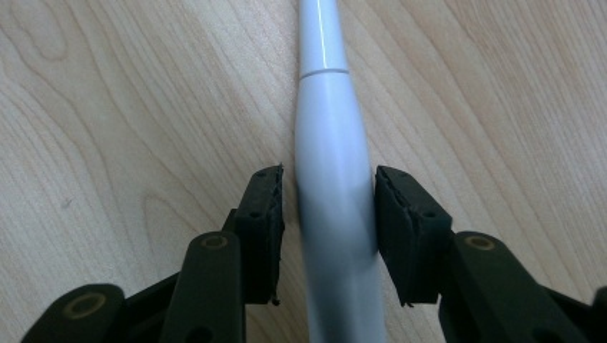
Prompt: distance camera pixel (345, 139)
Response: 8.6 cm

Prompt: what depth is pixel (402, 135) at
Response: 11.7 cm

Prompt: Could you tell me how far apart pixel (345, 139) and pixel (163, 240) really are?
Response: 7.4 cm

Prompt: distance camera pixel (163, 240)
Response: 11.1 cm

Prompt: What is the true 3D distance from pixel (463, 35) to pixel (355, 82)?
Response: 4.5 cm

